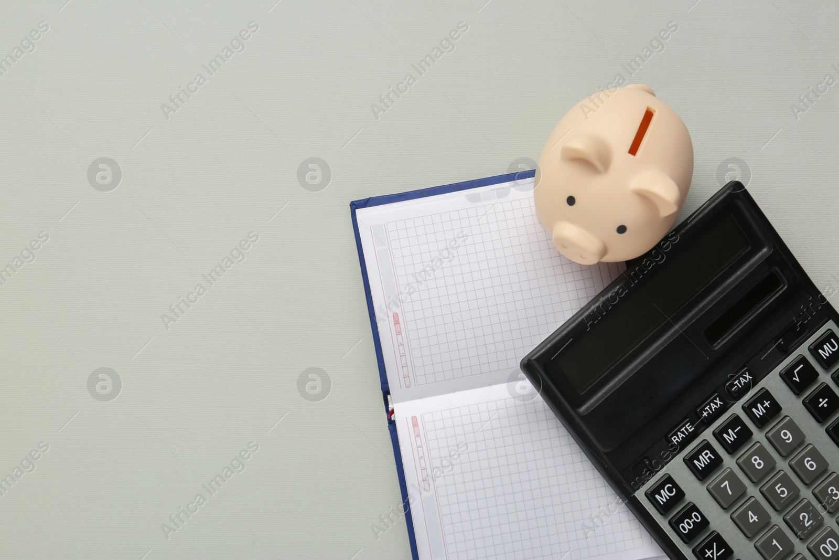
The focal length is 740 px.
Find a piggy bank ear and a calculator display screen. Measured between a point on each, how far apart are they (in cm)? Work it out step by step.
Piggy bank ear: at (589, 151), depth ≈ 33.3 cm
Calculator display screen: at (652, 303), depth ≈ 38.3 cm
Offset across the image ≈ 8.2 cm
Depth offset = 38.3 − 33.3 = 5.0 cm
Straight-line distance = √(offset across the image² + depth offset²) = √(8.2² + 5.0²) = 9.6 cm
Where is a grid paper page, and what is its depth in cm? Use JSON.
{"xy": [468, 287], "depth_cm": 41.8}
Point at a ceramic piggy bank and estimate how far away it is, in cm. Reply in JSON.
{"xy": [612, 175], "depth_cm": 34.4}
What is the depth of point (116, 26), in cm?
45.0
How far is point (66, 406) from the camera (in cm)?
43.9
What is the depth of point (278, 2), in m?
0.446
